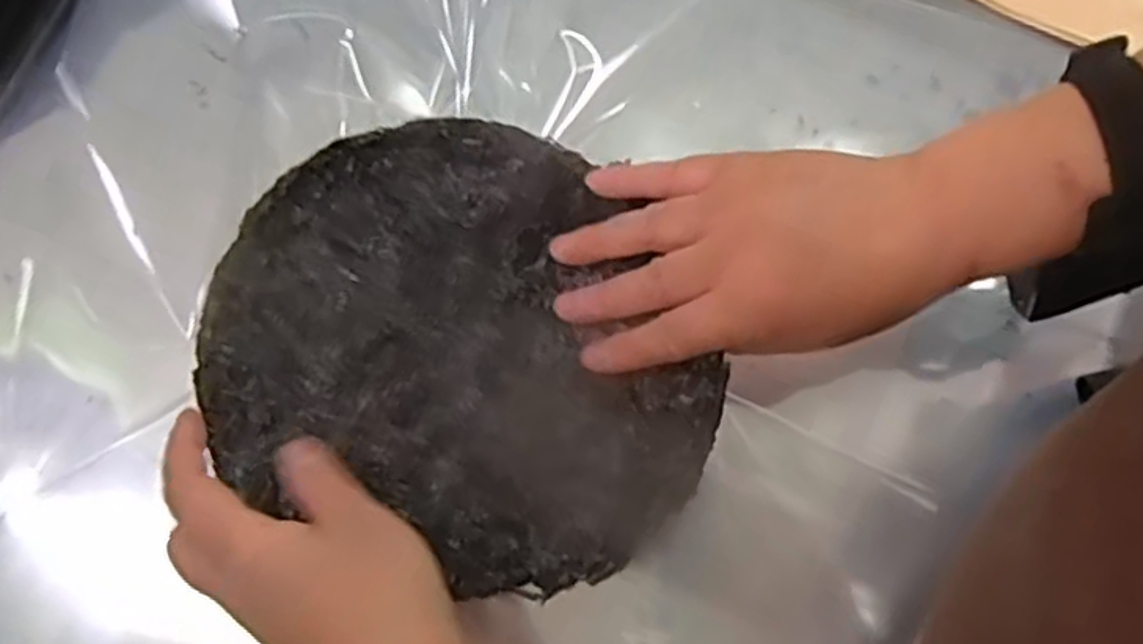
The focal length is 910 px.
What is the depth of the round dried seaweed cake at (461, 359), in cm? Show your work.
Edge pixels: (194, 368), (728, 368)
True size ≈ 21.9 cm
Size in pixels = 728 - 194 = 534 px
Depth = focal length × true size / size in pixels = 910 × 21.9 / 534 = 37.3 cm
